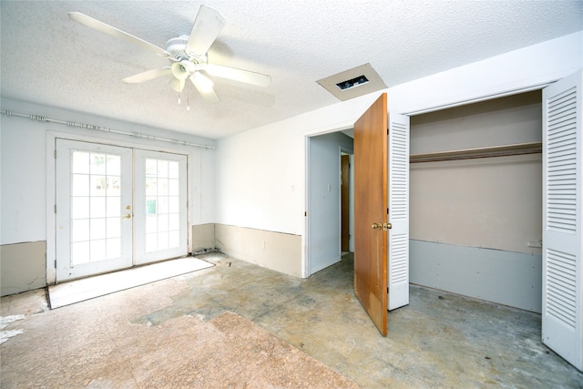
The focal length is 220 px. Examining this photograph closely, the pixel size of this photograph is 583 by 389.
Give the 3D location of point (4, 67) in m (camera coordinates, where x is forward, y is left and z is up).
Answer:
(2.06, 2.64, 1.16)

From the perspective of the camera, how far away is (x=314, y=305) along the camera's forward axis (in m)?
2.52

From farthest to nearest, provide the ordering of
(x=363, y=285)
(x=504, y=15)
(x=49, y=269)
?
(x=49, y=269) > (x=363, y=285) > (x=504, y=15)

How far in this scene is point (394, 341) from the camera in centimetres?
189

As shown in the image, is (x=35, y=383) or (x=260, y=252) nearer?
(x=35, y=383)

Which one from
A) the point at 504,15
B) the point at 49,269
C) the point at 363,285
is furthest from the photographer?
the point at 49,269

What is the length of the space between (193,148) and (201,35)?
3535 millimetres

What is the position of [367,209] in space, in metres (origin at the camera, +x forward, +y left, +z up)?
(2.34, -0.79, -0.15)

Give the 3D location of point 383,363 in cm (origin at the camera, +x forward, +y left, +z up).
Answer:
(165, -68, -124)

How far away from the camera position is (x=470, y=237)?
8.70ft

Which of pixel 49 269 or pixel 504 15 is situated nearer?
pixel 504 15

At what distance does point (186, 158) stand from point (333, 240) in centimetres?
326

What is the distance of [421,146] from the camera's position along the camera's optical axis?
9.63 ft

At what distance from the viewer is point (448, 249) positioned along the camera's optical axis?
109 inches

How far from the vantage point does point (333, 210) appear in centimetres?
406

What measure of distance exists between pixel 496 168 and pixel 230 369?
3.22m

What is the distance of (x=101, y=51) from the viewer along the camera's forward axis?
6.10 feet

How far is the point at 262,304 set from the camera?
254 centimetres

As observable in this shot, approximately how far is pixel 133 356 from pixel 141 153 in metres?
3.21

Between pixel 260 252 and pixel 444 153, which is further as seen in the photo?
pixel 260 252

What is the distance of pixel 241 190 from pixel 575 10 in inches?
163

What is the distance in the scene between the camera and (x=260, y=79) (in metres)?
1.74

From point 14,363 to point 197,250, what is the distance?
295cm
